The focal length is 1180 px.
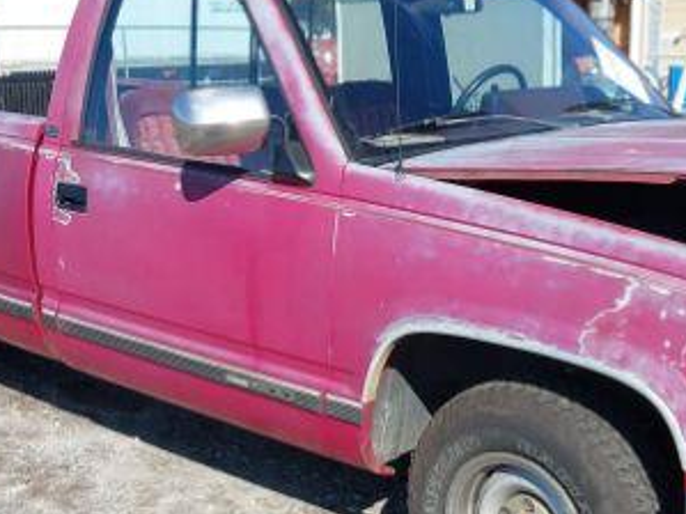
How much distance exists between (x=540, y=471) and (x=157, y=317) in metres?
1.61

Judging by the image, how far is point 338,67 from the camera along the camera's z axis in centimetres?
394

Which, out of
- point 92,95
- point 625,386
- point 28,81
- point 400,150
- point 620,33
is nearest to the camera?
point 625,386

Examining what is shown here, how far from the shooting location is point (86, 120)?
4526 millimetres

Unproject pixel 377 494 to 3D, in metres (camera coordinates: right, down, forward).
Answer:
(0.14, 0.96, 4.71)

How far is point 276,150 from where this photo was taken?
3.78 m

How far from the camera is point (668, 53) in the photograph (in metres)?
28.5

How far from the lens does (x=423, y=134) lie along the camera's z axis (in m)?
3.90

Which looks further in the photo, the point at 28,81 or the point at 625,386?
the point at 28,81

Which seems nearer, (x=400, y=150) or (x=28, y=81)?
(x=400, y=150)

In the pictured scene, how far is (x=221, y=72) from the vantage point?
4.26 metres

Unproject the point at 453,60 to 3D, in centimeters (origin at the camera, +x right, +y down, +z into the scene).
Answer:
(40, -70, 435)

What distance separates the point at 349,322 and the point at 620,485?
97 centimetres

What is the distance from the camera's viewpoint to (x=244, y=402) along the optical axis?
398 centimetres

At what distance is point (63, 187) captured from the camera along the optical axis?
14.8 feet

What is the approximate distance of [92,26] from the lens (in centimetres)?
457

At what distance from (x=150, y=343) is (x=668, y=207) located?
1.86 m

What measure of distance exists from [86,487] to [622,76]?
9.11 feet

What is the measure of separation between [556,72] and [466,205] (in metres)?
1.52

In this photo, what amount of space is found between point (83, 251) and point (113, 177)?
1.10 ft

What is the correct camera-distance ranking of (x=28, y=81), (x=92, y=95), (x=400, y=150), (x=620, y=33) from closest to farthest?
1. (x=400, y=150)
2. (x=92, y=95)
3. (x=28, y=81)
4. (x=620, y=33)

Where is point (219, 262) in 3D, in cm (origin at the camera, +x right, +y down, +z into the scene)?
(-40, 2, 393)

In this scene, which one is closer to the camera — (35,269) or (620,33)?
(35,269)
